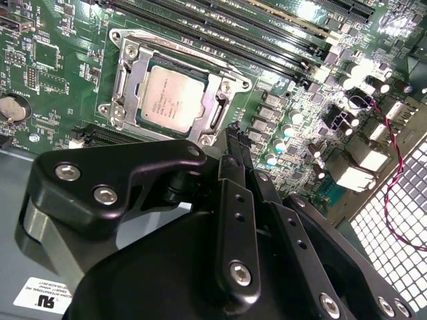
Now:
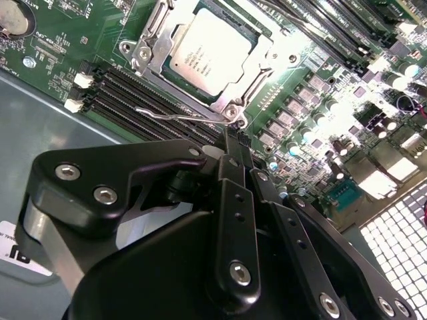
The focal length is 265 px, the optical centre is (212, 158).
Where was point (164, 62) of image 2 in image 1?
[136, 114]
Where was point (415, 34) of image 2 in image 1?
[352, 37]
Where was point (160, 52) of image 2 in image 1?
[130, 108]
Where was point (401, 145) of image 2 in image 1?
[370, 137]
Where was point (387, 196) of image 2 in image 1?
[368, 187]
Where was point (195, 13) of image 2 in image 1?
[149, 71]
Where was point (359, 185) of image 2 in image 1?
[337, 182]
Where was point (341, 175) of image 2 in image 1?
[322, 174]
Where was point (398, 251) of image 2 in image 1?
[381, 240]
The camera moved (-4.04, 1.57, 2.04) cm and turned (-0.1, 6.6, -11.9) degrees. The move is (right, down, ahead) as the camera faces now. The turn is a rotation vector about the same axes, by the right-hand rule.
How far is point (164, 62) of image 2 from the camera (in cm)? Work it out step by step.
In image 1: (136, 114)
Lens distortion: small
Without the rotation = (136, 114) rotated by (0.1, -6.6, 11.9) degrees = (113, 93)
Shift in x = 113 − 164 = -51 px
Pixels from centre = 113 − 212 = -99 px
Depth = (focal length × move right − pixels from centre × move ahead) / shift = (265 × (-4.04) − (-99) × 2.04) / (-51) = (-1070.6 − (-201.96)) / (-51) = -868.64 / (-51) = 17.0 cm
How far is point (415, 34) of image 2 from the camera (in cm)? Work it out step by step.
In image 1: (352, 37)
Lens distortion: small
Without the rotation = (352, 37) rotated by (0.1, -6.6, 11.9) degrees = (336, 70)
Shift in x = 336 − 415 = -79 px
Pixels from centre = 336 − 212 = 124 px
Depth = (focal length × move right − pixels from centre × move ahead) / shift = (265 × (-4.04) − 124 × 2.04) / (-79) = (-1070.6 − 252.96) / (-79) = -1323.56 / (-79) = 16.8 cm
